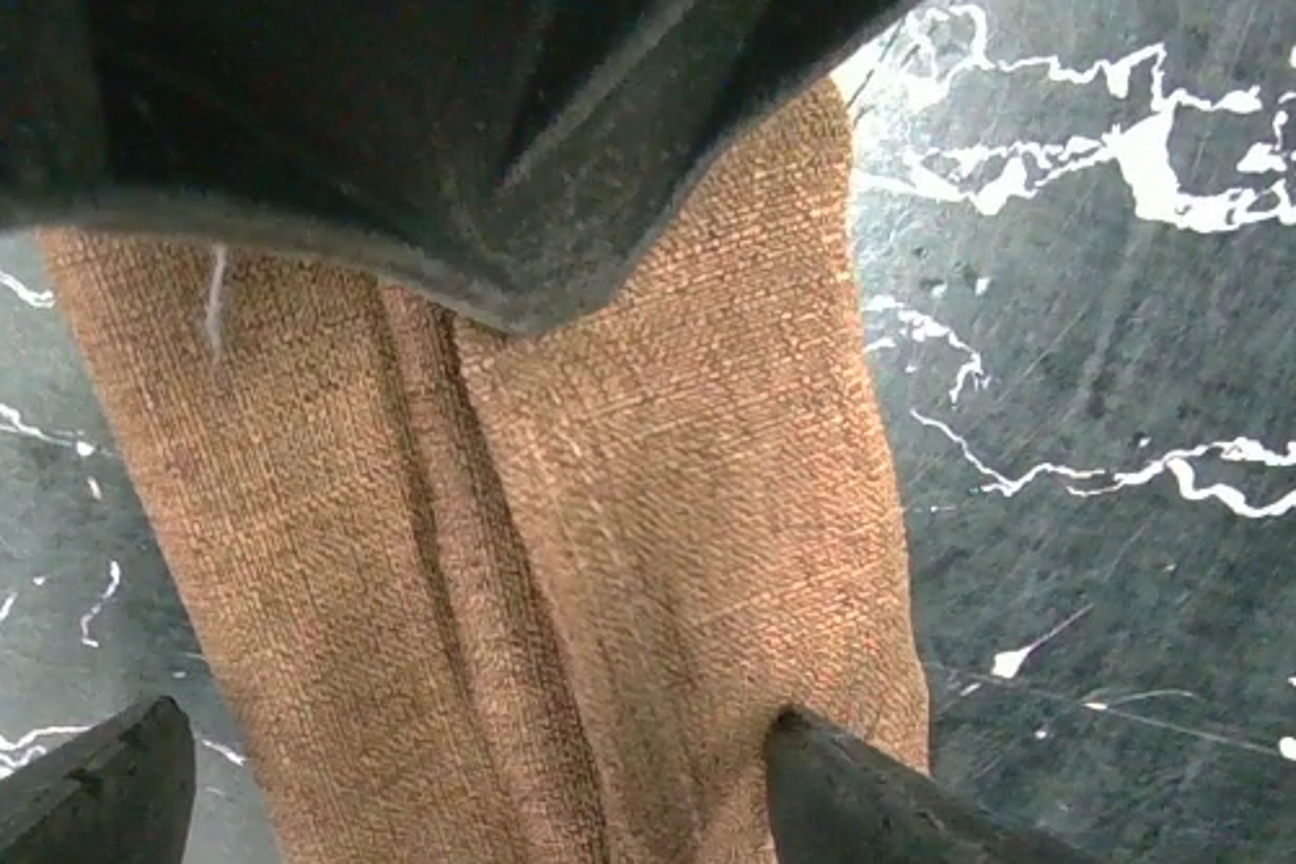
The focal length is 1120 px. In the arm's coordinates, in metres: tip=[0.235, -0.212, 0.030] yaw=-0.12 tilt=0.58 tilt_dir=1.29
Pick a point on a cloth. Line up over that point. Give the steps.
Cloth: pixel (539, 549)
Spot straight below the gripper: (473, 715)
Offset right in the image: about 0.007 m
Offset up in the image: about 0.024 m
Image right, in the arm's axes = (cos(yaw), sin(yaw)) = (cos(-0.12), sin(-0.12)) = (0.993, -0.120)
Image up, in the arm's axes = (-sin(yaw), cos(yaw)) = (0.120, 0.993)
Move = offset right * image right + offset up * image up = 0.007 * (0.993, -0.120) + 0.024 * (0.120, 0.993) = (0.010, 0.023) m
Goal = tip + move = (0.235, -0.212) + (0.010, 0.023) = (0.245, -0.189) m
Distance to move = sqrt(0.010^2 + 0.023^2) = 0.025 m
Already lined up (within 0.02 m)? 0.025 >= 0.02, so no
